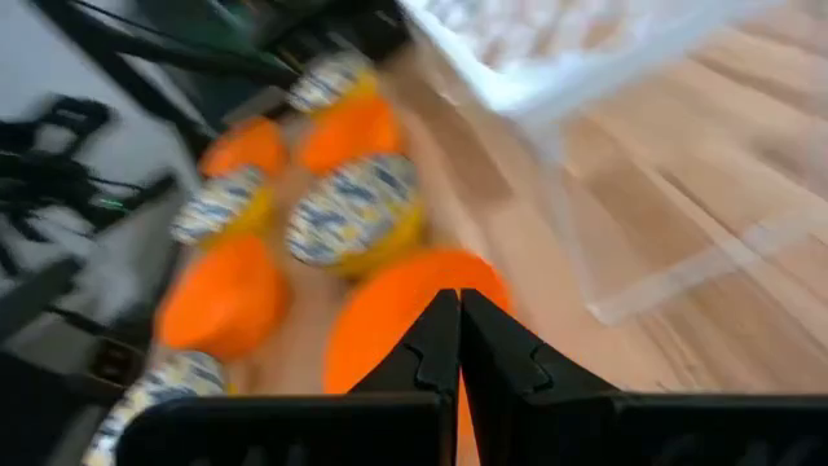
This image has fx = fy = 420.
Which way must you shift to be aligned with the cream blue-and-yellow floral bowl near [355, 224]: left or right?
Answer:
left
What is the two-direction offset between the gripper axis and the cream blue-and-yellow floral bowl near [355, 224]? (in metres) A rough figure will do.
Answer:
left by 0.07 m / down by 0.07 m
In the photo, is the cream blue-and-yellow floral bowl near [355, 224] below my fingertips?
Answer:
no
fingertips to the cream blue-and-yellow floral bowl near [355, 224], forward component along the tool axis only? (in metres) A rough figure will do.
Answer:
about 0.27 m
